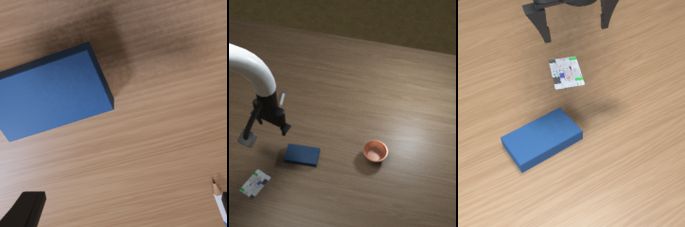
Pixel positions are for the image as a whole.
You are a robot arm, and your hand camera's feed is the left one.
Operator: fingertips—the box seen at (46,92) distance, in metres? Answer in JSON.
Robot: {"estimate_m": 0.154}
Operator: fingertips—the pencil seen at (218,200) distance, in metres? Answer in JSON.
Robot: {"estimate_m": 0.266}
